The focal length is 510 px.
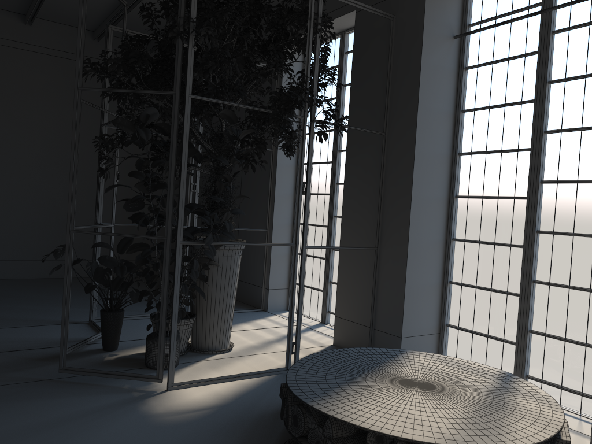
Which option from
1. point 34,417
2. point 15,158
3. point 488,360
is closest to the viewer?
point 34,417

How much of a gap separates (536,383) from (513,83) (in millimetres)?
2607

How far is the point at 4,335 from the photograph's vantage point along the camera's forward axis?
5.12 m

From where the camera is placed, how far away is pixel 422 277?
193 inches

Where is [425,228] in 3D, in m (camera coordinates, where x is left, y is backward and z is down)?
(-1.24, -4.90, 0.06)

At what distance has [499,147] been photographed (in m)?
4.67

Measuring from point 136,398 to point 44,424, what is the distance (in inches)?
26.0

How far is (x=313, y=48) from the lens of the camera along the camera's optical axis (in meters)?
4.94

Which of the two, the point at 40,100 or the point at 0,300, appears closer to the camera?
the point at 0,300

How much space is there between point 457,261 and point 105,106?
4.20 meters

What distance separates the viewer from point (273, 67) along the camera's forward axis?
4.92 metres

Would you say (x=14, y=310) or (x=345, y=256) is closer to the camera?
(x=345, y=256)

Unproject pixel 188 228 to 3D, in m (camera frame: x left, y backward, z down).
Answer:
(1.03, -4.94, 0.06)

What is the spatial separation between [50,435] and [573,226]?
13.2ft

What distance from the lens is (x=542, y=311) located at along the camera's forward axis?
4.27 meters

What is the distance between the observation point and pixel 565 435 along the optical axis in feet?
9.62

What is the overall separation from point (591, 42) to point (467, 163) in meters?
1.42

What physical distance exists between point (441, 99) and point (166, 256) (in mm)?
2975

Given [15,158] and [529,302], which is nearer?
[529,302]

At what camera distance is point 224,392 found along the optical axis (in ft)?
13.0

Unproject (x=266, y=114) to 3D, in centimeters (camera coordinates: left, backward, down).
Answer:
(27, -458, -96)

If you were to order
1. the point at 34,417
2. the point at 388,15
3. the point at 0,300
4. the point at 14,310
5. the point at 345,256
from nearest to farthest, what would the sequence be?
1. the point at 34,417
2. the point at 388,15
3. the point at 345,256
4. the point at 14,310
5. the point at 0,300

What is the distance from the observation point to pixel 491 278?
4.68 metres
